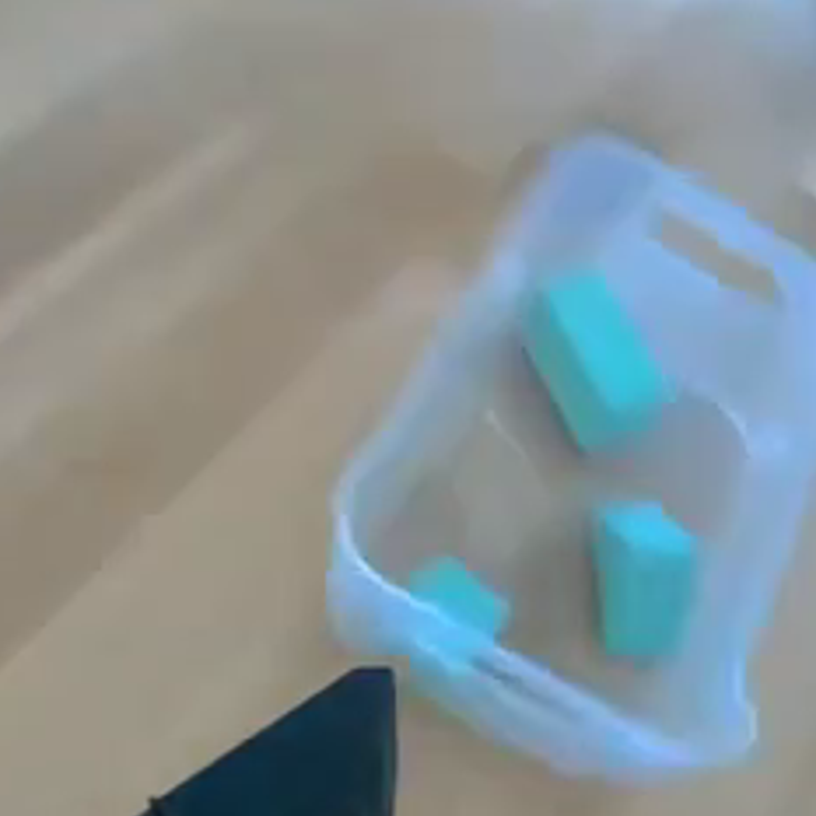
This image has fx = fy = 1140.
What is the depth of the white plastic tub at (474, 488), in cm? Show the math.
Real size ≈ 16.6 cm
Edges: (427, 355), (778, 578)
Size in the image = √((778 - 427)² + (578 - 355)²) = 416 px
Distance = focal length · real size / size in the image = 1140 · 16.6 / 416 = 45.5 cm
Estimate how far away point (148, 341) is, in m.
0.407
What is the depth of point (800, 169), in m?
0.560
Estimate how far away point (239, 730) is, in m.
0.363
